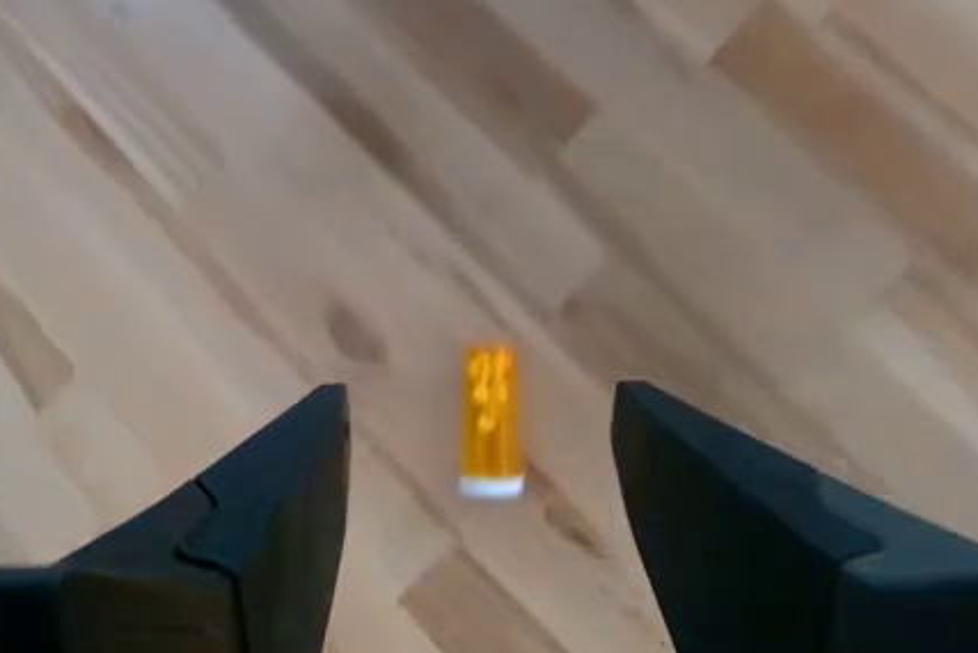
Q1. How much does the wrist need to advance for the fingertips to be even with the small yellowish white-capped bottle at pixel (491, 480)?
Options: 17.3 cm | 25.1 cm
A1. 17.3 cm

